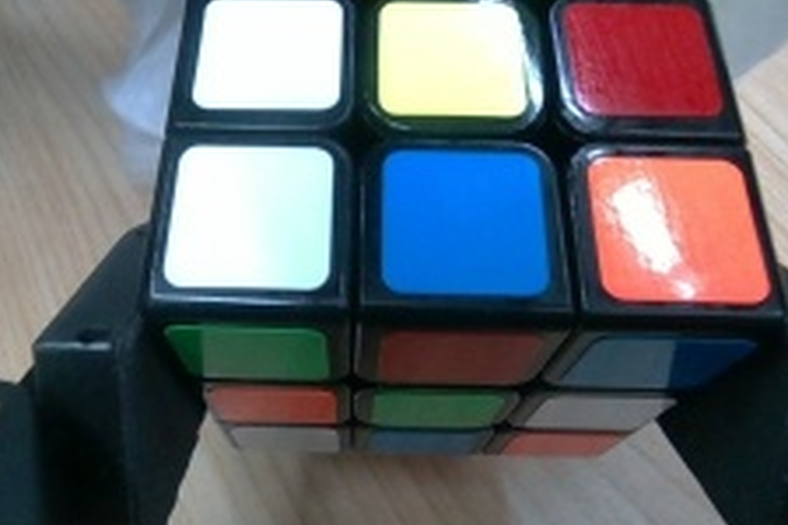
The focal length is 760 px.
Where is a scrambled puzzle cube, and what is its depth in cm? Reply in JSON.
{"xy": [460, 260], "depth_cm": 5.8}
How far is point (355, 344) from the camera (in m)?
0.061
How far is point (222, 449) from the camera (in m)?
0.135
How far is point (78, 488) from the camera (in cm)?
6.4
